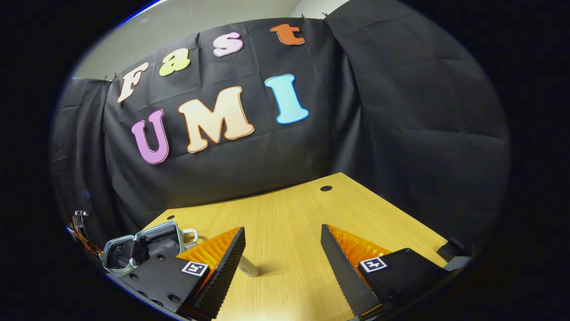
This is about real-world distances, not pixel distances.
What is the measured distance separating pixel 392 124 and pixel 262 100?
684mm

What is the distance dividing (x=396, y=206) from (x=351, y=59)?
1.053 metres

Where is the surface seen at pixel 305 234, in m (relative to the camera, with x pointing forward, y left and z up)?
(0.421, -0.064, -0.254)

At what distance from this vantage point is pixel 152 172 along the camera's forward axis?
2.242ft

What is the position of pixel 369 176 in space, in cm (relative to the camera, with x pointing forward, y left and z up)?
(87.1, -53.7, -11.4)

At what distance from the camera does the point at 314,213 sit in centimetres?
52.2

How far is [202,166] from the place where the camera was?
28.63 inches

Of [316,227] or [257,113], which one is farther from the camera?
[257,113]

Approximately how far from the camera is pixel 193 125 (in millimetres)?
697

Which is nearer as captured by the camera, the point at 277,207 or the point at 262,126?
the point at 277,207

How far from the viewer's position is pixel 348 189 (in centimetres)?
62.0

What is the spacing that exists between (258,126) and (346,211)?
584 mm

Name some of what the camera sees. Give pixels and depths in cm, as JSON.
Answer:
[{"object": "tabletop", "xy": [290, 224], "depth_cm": 48.9}]

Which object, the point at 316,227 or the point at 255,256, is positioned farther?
the point at 316,227

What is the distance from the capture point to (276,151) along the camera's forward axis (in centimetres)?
76.2

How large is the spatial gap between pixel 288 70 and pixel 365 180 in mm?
861

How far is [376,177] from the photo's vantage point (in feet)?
2.798

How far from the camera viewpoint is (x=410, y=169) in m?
0.595
